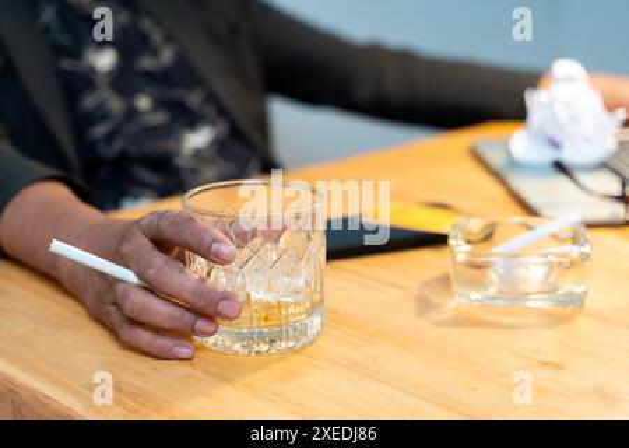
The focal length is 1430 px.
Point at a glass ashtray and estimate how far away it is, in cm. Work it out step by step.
Pixel: (520, 268)
Edge pixels: (450, 258), (589, 272)
Apparent size = √((589 − 450)² + (272 − 258)²) = 140 px
Physical size ≈ 9.9 cm
Distance from the camera = focal length × physical size / apparent size = 1430 × 9.9 / 140 = 101.1 cm
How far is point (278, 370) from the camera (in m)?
0.926
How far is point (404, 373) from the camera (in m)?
0.919
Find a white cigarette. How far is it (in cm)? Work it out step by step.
Pixel: (94, 262)
Edge pixels: (51, 244), (143, 283)
Apparent size = √((143 − 51)² + (283 − 244)²) = 100 px
Physical size ≈ 6.7 cm
Distance from the camera = focal length × physical size / apparent size = 1430 × 6.7 / 100 = 95.8 cm
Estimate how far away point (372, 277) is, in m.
1.075
